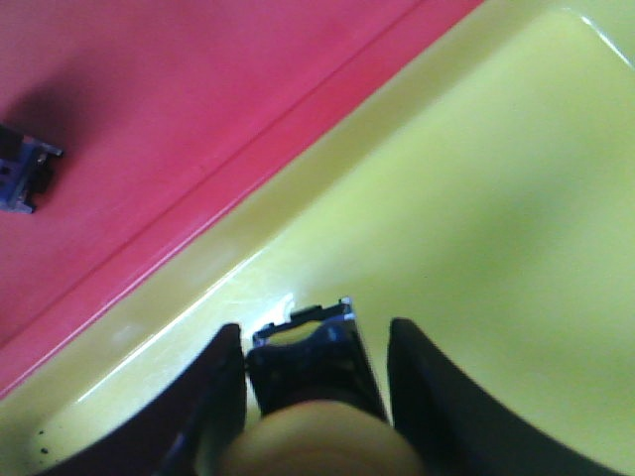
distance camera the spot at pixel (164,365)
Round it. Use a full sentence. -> The estimated depth of the spot at pixel (164,365) from the camera is 20 cm.
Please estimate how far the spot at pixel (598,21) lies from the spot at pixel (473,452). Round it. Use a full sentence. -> Taking depth into account, the spot at pixel (598,21) and the spot at pixel (473,452) are 20 cm apart.
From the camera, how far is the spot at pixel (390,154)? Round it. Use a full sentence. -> From the viewpoint of this photo, the spot at pixel (390,154) is 20 cm away.
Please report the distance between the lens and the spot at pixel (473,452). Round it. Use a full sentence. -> The camera is separated from the spot at pixel (473,452) by 6 cm.
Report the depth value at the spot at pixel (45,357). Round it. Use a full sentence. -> From the lens, the spot at pixel (45,357) is about 17 cm away.
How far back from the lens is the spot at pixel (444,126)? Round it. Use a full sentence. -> The spot at pixel (444,126) sits 20 cm from the camera.
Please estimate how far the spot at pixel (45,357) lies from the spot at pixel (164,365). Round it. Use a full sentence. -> The direct distance between the spot at pixel (45,357) and the spot at pixel (164,365) works out to 4 cm.
